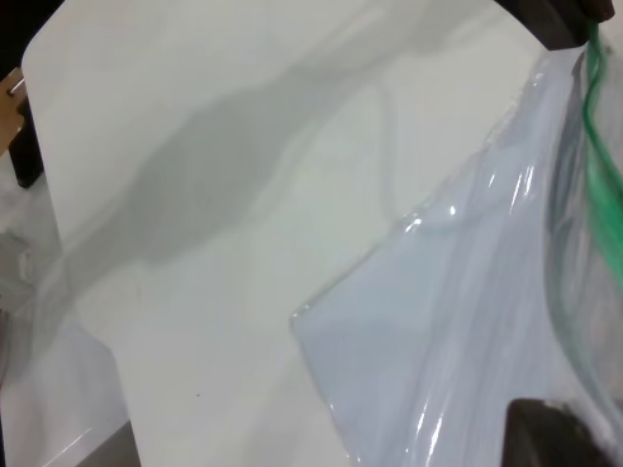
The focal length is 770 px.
Figure out the depth difference between the point at 285,291 and the closer point at 459,354
No need to be exact.
About 4 inches
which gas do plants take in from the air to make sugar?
carbon dioxide
What depth would a depth sensor at the camera report for the point at 41,174? No need to be exact.
About 56 inches
Distance of the point at 212,158 from the lens? No need to be exact.
About 22 inches
Identify whichever of the bag at 479,351 and the point at 322,408 lies farther from the camera.
The point at 322,408
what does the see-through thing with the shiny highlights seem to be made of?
clear plastic
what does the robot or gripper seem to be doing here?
it seems to be handling a clear plastic bag by its green edge.
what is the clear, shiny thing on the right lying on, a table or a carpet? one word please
table
